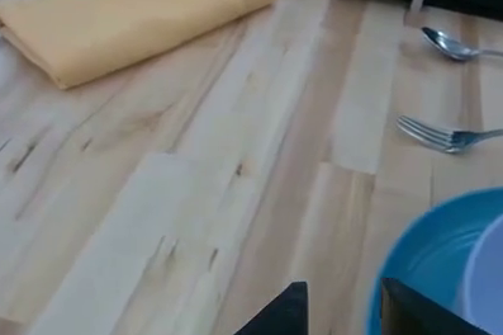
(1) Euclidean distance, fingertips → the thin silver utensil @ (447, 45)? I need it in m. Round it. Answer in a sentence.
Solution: Distance from the claw tips to the thin silver utensil @ (447, 45) is estimated at 0.41 m.
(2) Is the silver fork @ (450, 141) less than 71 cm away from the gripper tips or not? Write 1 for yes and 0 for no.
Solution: 1
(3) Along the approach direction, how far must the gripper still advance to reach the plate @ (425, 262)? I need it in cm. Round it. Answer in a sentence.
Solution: Looking down the gripper's axis, the fingertips are behind the plate @ (425, 262) by 14 cm.
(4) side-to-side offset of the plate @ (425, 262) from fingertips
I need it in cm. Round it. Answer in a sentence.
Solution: The left/right gap between the gripper fingers and the plate @ (425, 262) measures 7 cm to the right.
